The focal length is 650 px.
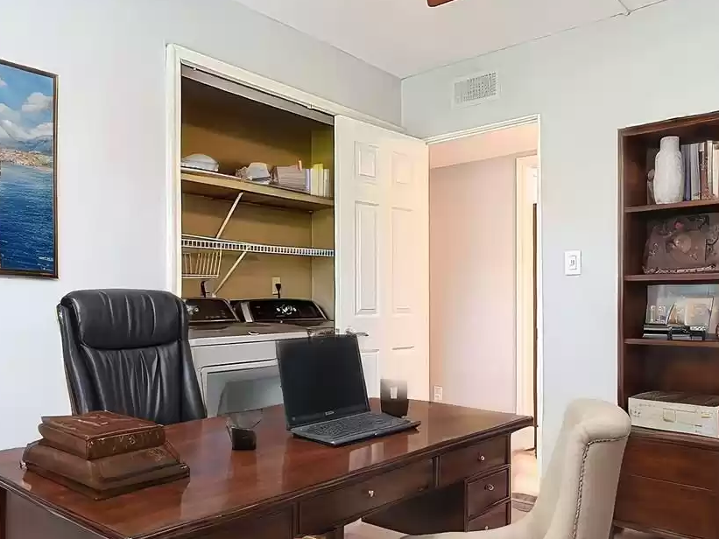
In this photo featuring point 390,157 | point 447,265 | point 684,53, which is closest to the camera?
point 684,53

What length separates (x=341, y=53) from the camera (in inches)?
154

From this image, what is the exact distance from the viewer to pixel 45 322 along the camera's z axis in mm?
2477

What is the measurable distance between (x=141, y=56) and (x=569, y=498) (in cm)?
251

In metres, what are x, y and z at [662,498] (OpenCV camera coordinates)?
(1.34, 1.02, 2.86)

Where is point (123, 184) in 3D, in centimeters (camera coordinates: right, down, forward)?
(-102, -36, 277)

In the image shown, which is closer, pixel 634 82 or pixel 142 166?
pixel 142 166

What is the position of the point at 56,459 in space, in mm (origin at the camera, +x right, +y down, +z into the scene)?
(-624, 393, 1288)

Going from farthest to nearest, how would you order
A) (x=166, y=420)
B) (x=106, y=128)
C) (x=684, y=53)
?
(x=684, y=53) > (x=106, y=128) > (x=166, y=420)

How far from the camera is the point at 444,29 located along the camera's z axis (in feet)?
11.9

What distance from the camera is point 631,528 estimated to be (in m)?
2.91

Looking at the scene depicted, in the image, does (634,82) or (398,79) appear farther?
(398,79)

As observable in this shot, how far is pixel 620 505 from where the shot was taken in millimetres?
2993

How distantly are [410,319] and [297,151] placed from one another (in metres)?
1.30

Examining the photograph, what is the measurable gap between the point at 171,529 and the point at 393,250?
10.0ft

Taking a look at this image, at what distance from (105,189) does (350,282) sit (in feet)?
4.77

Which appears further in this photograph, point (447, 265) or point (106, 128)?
point (447, 265)

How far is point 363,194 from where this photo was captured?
3.78 m

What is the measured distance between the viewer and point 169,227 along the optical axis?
291 centimetres

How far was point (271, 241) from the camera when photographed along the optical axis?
155 inches

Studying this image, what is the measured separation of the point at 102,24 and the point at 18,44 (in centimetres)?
39

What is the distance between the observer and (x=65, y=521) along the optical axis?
3.89ft

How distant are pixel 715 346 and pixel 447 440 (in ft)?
5.76
